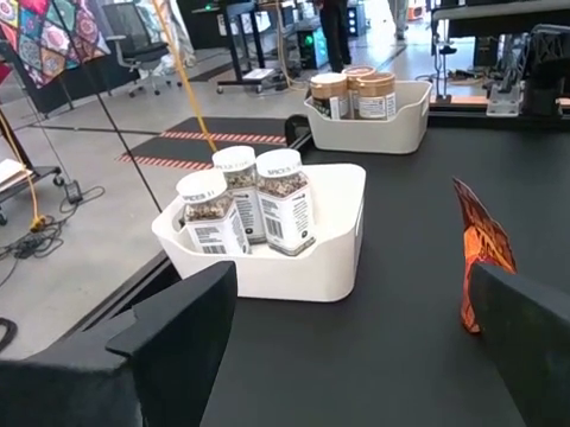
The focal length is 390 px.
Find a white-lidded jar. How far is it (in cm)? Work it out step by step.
Position in the image: (211, 214)
Edge pixels: (186, 224), (236, 207)
Span in the image = √((236 − 186)² + (224 − 207)²) = 53 px
True span ≈ 5.1 cm
Distance from the camera = focal length × true span ÷ span in the image = 390 × 5.1 ÷ 53 = 37.5 cm
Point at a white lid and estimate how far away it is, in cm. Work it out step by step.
Position in the image: (278, 164)
Edge pixels: (257, 163), (301, 163)
Span in the image = 301 − 257 = 44 px
True span ≈ 4.4 cm
Distance from the camera = focal length × true span ÷ span in the image = 390 × 4.4 ÷ 44 = 39.0 cm
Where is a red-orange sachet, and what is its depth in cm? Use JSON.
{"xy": [486, 239], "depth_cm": 27.8}
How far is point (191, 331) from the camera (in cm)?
7.9
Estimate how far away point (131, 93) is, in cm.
482.4
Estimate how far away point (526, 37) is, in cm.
59.4
